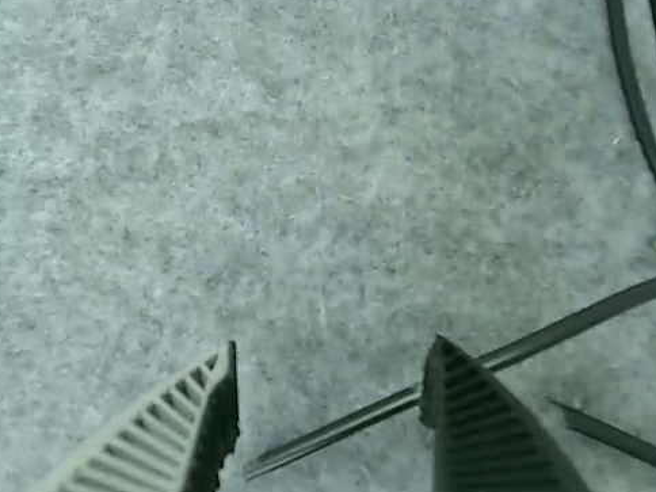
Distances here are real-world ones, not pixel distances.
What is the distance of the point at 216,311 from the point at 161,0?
93 mm

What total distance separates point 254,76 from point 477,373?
0.368 ft

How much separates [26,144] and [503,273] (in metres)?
0.14

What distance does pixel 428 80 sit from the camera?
0.18 meters

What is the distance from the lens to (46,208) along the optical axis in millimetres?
164

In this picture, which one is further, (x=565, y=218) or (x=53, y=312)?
(x=565, y=218)

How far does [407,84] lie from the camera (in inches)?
7.25

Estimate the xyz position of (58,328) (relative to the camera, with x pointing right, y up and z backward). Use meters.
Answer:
(-0.071, -0.022, -0.159)

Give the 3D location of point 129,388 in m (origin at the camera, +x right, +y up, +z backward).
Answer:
(-0.052, -0.037, -0.159)

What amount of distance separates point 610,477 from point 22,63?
0.655ft

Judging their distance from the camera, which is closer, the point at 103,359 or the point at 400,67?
the point at 103,359

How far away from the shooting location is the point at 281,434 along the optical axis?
0.530ft

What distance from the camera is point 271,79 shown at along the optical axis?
179 millimetres

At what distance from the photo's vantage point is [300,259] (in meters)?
0.17

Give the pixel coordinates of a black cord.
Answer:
[548,335]

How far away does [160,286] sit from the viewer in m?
0.16

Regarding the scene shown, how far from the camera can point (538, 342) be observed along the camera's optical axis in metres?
0.15
